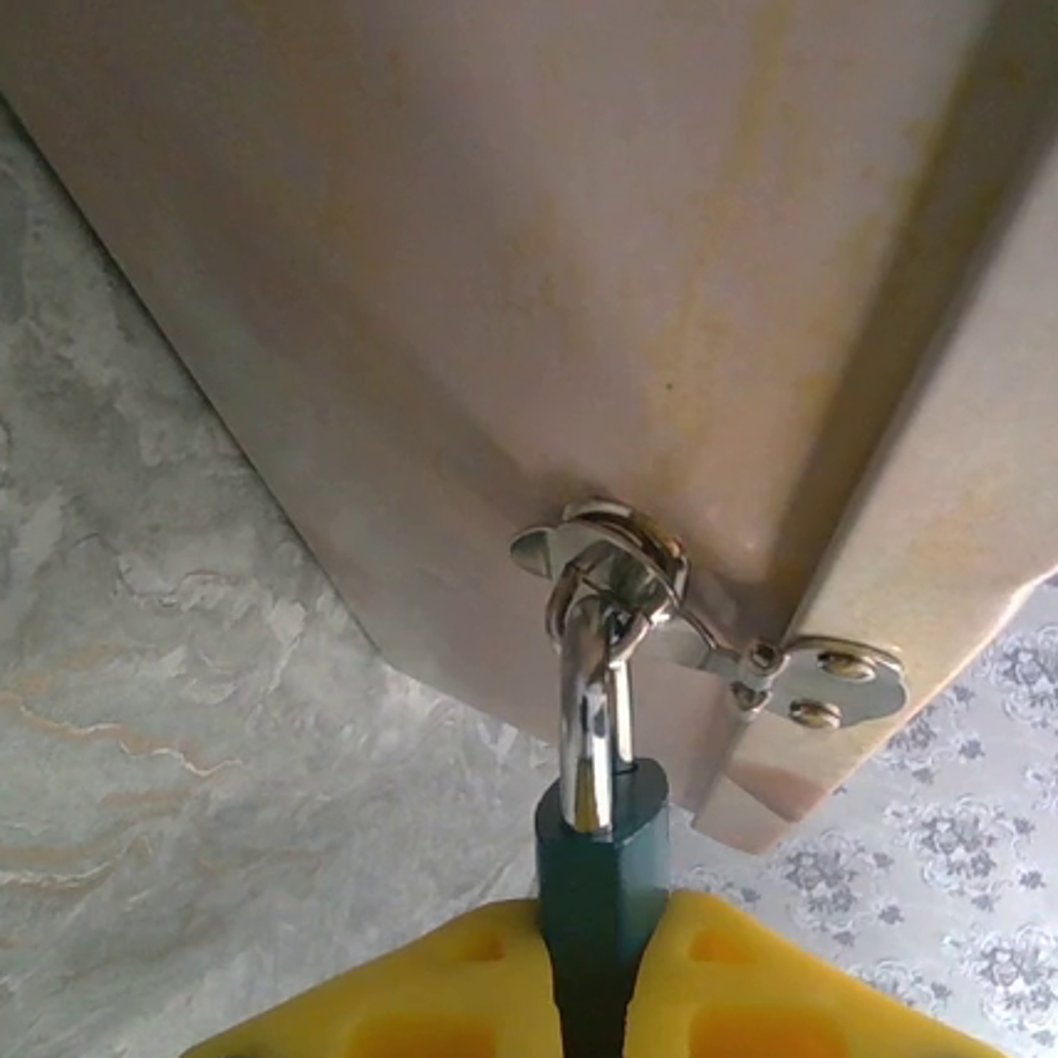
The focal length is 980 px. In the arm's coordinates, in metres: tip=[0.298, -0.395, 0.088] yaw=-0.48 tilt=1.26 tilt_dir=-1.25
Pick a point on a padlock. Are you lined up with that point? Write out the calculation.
Padlock: at (603, 873)
Going straight down, the gripper lands at: (9, 676)
Offset right in the image: about 0.006 m
Offset up in the image: about 0.021 m, ignoring height (the point only appears below the landing spot because of the viewpoint)
Image right, in the arm's axes = (cos(yaw), sin(yaw)) = (cos(-0.48), sin(-0.48)) = (0.887, -0.462)
Image up, in the arm's axes = (-sin(yaw), cos(yaw)) = (0.462, 0.887)
Move = offset right * image right + offset up * image up = 0.006 * (0.887, -0.462) + 0.021 * (0.462, 0.887) = (0.015, 0.016) m
Target = tip + move = (0.298, -0.395) + (0.015, 0.016) = (0.313, -0.379) m
Distance to move = sqrt(0.015^2 + 0.016^2) = 0.022 m
Lined up (within 0.02 m)? 0.022 >= 0.02, so no
